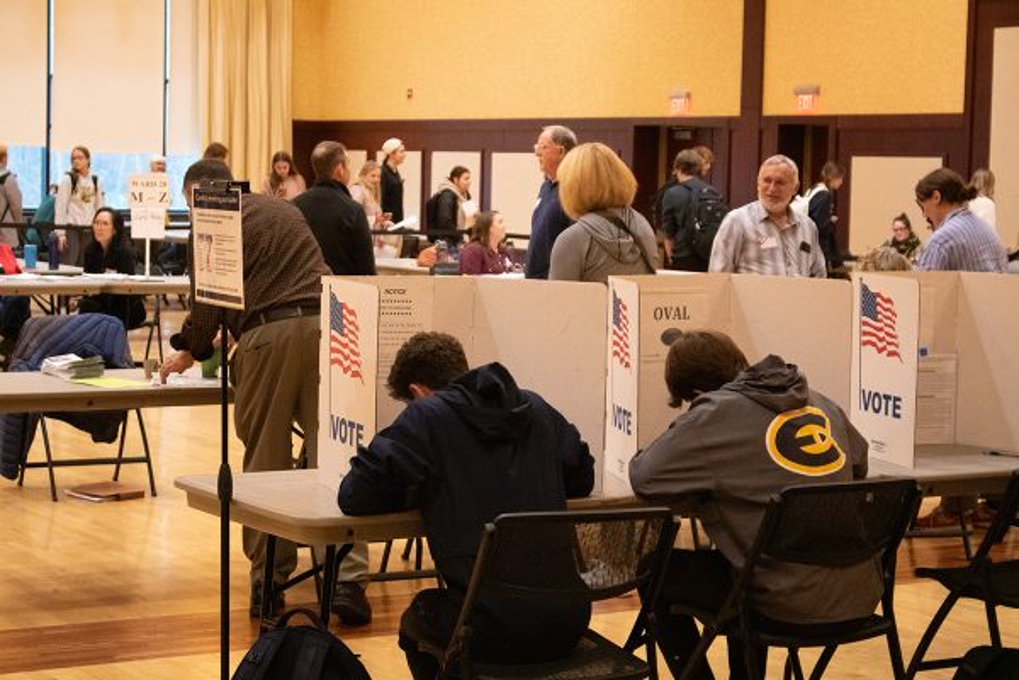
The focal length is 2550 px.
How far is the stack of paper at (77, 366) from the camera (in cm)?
821.9
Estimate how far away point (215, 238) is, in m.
5.492
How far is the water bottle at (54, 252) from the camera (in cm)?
1485.1
